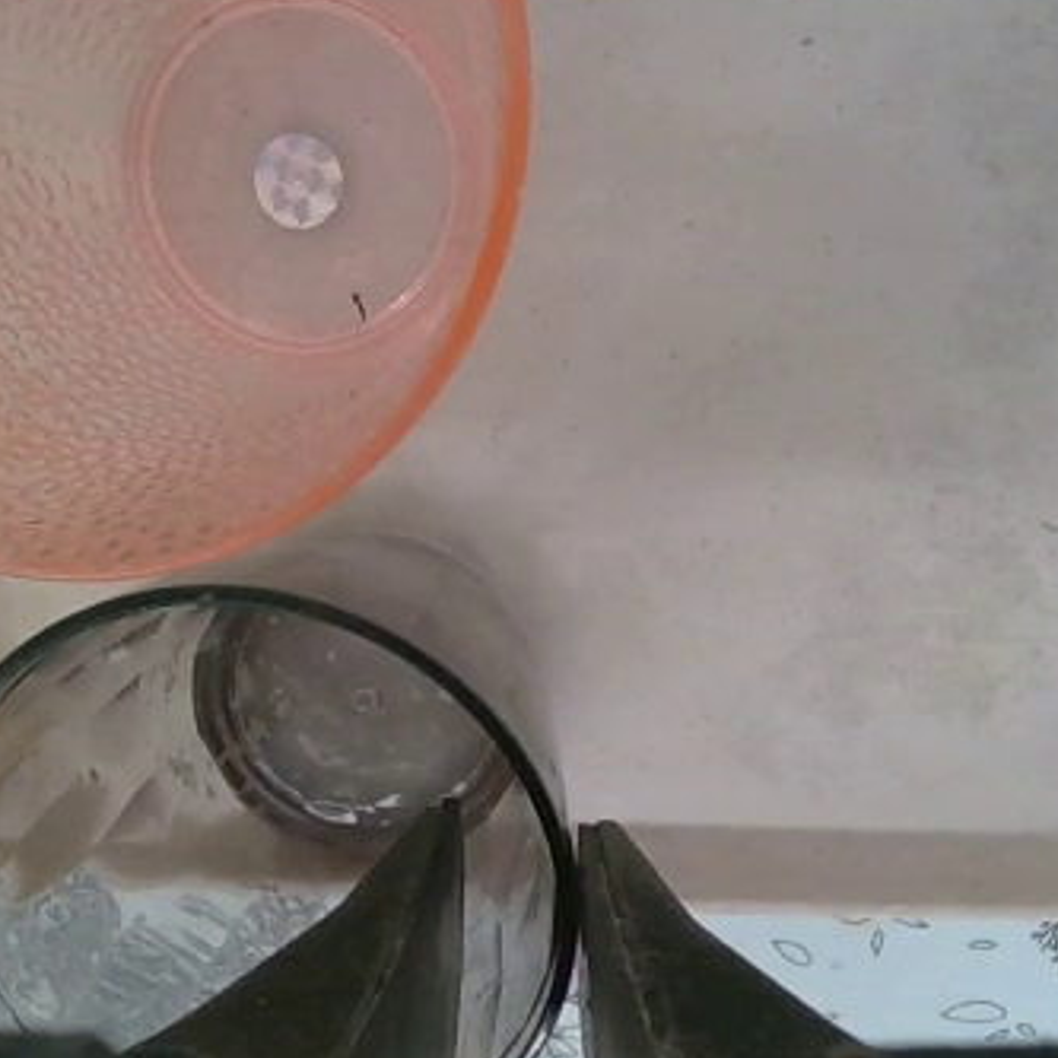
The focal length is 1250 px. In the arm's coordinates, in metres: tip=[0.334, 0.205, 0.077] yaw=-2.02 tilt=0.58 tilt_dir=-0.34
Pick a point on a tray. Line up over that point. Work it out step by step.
Tray: pixel (884, 436)
Spot straight below the gripper: (552, 691)
Error right in the image: about 0.052 m
Error up in the image: about 0.042 m
Image right, in the arm's axes = (cos(yaw), sin(yaw)) = (cos(-2.02), sin(-2.02)) = (-0.434, -0.901)
Image up, in the arm's axes = (-sin(yaw), cos(yaw)) = (0.901, -0.434)
Move = error right * image right + error up * image up = 0.052 * (-0.434, -0.901) + 0.042 * (0.901, -0.434) = (0.015, -0.065) m
Goal = tip + move = (0.334, 0.205) + (0.015, -0.065) = (0.349, 0.140) m
Distance to move = sqrt(0.015^2 + (-0.065)^2) = 0.067 m
Already lined up (within 0.02 m)? 0.067 >= 0.02, so no
